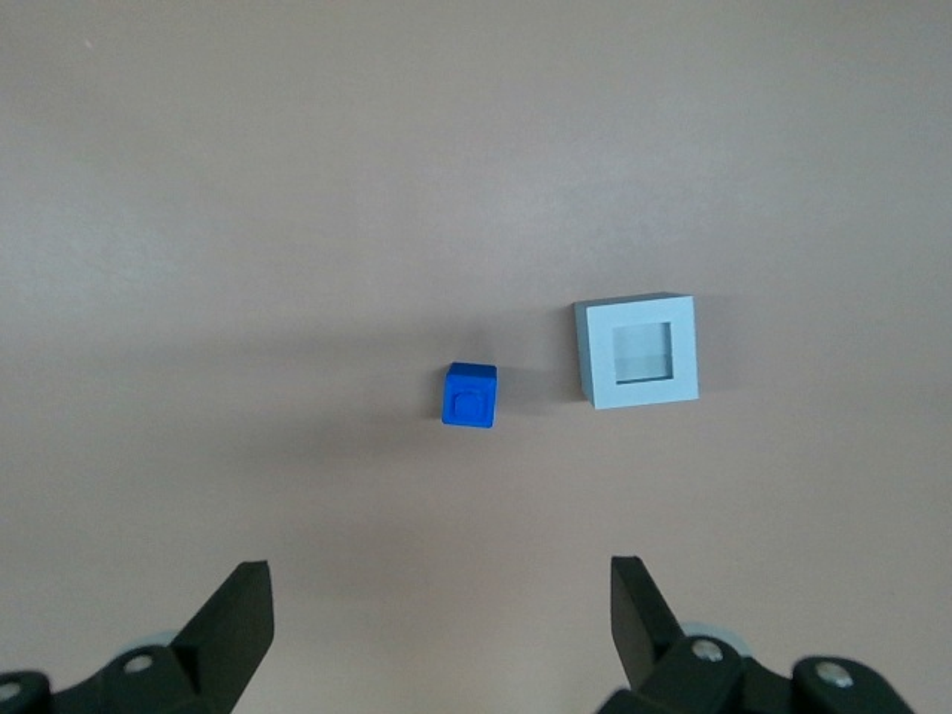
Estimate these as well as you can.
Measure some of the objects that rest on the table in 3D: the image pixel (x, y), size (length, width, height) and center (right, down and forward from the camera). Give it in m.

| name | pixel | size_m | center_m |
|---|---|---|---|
| blue cube | [470, 390] | [0.048, 0.046, 0.066] | [-0.004, 0.034, 0.539] |

